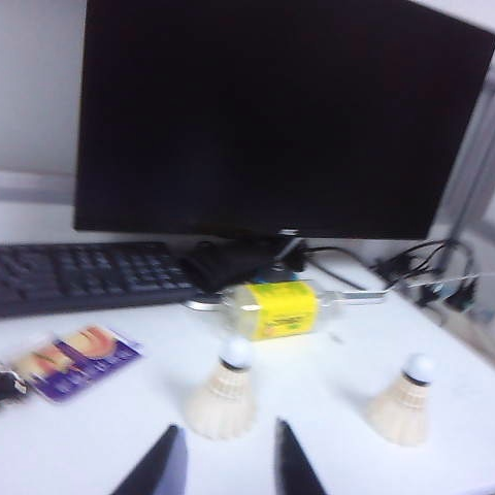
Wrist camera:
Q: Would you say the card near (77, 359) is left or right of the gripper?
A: Left
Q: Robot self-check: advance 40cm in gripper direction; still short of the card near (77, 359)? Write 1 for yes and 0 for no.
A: 0
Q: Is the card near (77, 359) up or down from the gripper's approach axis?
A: Down
